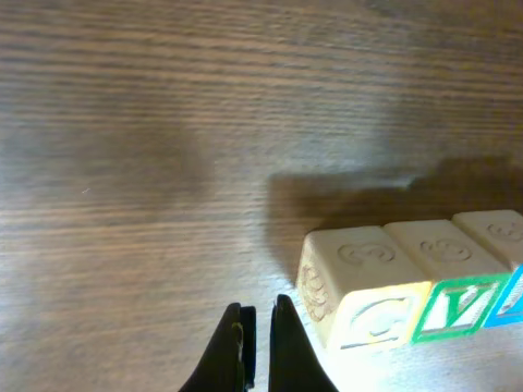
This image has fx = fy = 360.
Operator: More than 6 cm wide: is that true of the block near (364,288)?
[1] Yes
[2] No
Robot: [2] No
